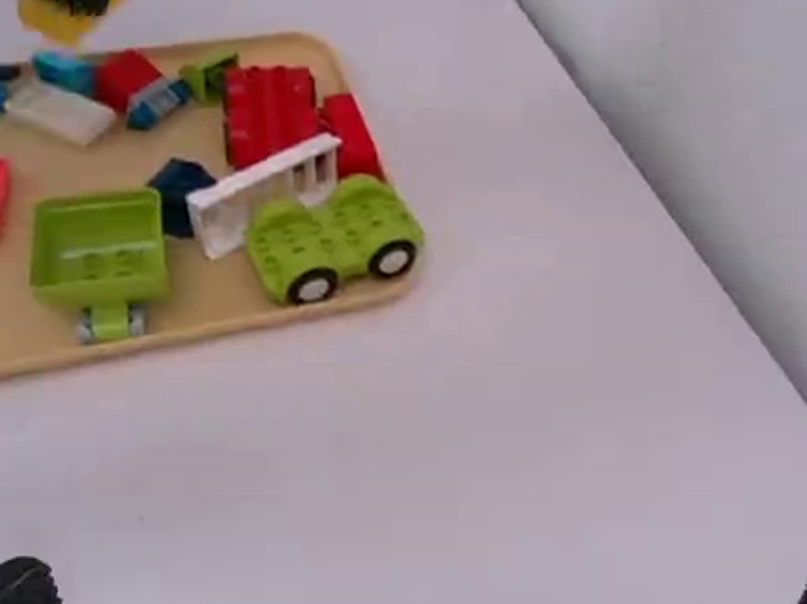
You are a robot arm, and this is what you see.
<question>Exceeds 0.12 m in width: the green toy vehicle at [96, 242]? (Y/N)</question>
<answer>N</answer>
